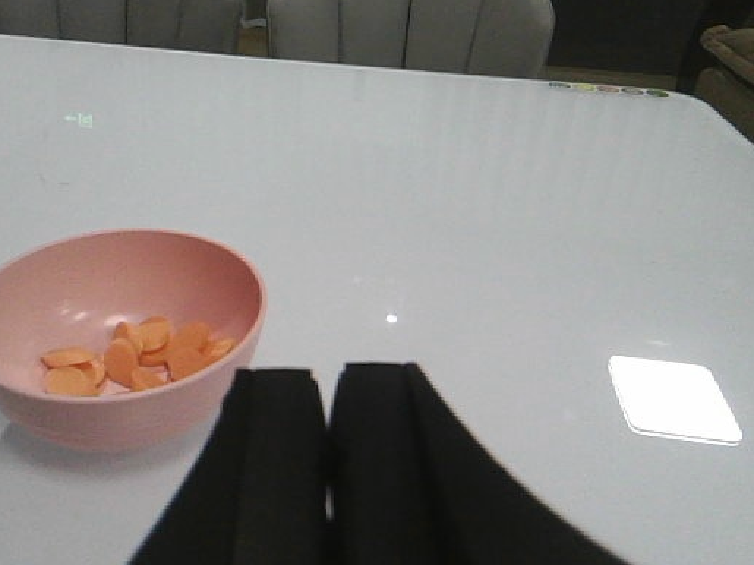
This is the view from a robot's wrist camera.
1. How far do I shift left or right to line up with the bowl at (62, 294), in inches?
5.2 inches left
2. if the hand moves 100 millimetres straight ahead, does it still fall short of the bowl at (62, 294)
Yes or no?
yes
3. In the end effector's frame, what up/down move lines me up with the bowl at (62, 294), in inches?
3.7 inches down
